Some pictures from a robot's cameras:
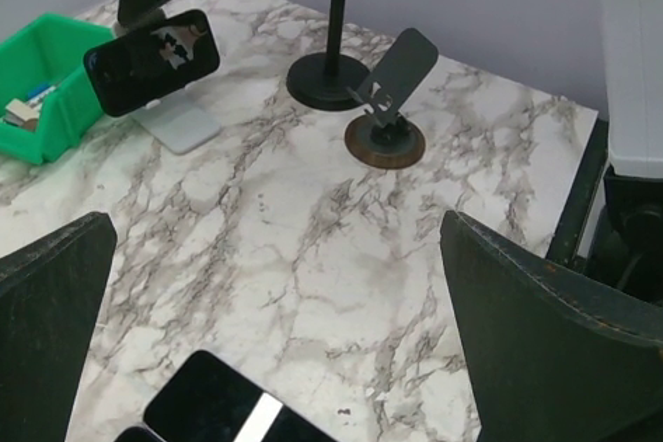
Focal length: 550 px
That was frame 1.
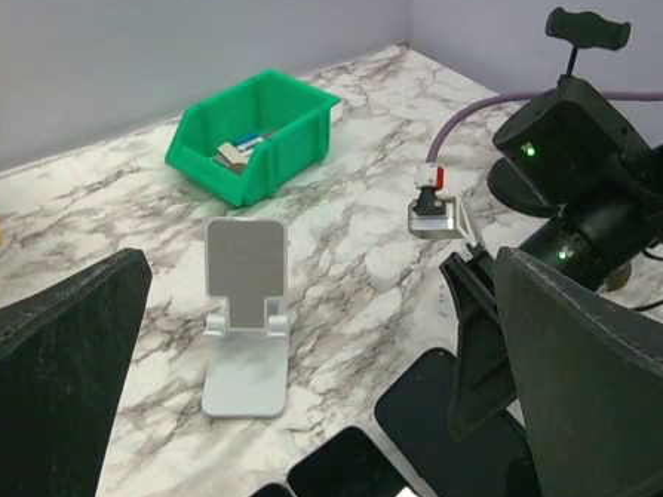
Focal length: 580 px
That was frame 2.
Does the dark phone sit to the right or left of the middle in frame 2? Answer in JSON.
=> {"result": "right"}
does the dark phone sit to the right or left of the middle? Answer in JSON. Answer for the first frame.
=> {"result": "left"}
